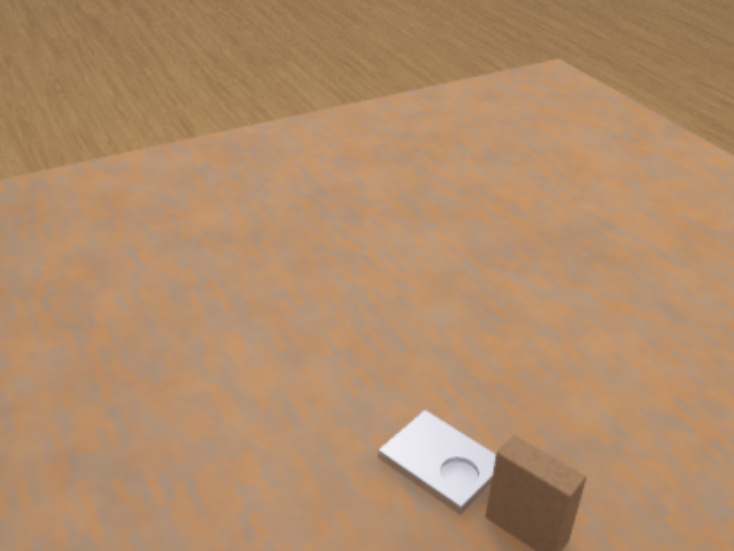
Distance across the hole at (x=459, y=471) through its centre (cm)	3.1 cm
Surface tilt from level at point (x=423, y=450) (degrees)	0 degrees
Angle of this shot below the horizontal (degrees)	37 degrees
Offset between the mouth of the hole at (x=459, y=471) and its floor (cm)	0.5 cm
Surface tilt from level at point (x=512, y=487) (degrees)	90 degrees
